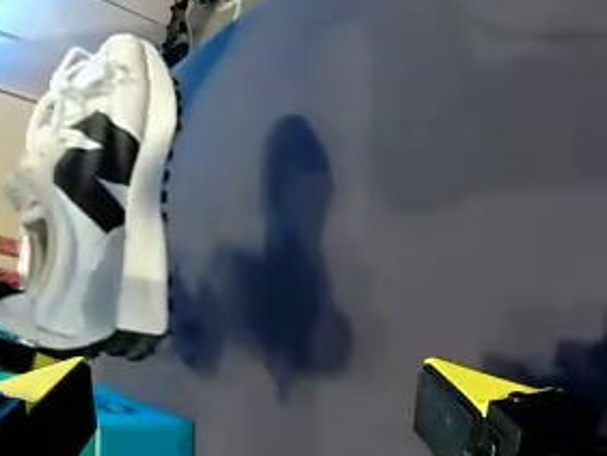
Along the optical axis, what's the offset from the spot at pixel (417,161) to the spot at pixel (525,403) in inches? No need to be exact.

-13

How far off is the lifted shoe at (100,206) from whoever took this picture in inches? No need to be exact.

11

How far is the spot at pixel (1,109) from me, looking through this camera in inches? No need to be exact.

74

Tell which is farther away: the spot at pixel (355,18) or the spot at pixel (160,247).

spot at pixel (355,18)

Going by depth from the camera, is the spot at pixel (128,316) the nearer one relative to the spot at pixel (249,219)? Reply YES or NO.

YES.

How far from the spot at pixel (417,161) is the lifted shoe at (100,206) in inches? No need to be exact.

11

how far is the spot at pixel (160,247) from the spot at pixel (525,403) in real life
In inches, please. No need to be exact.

11

